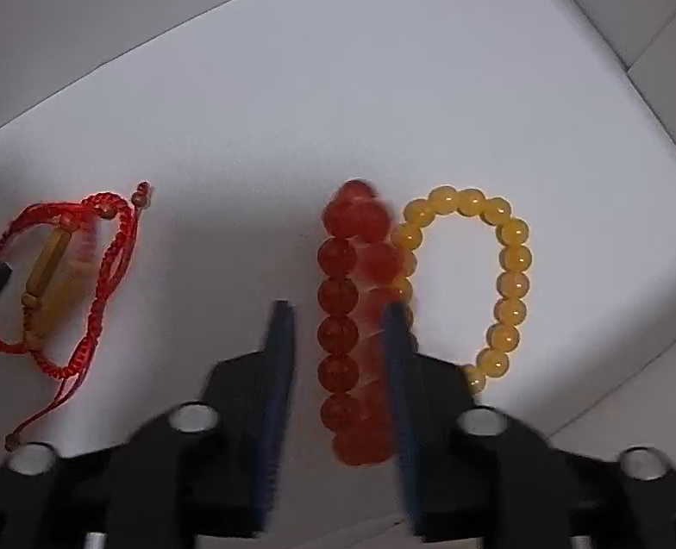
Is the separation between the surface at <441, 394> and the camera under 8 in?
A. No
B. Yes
B. Yes
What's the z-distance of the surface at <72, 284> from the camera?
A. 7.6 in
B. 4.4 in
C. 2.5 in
A. 7.6 in
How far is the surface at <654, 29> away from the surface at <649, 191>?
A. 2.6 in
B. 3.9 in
A. 2.6 in
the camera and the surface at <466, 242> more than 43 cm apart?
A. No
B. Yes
A. No
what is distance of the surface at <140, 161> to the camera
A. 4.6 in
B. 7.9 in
B. 7.9 in
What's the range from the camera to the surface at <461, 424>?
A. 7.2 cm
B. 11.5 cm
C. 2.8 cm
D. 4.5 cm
A. 7.2 cm
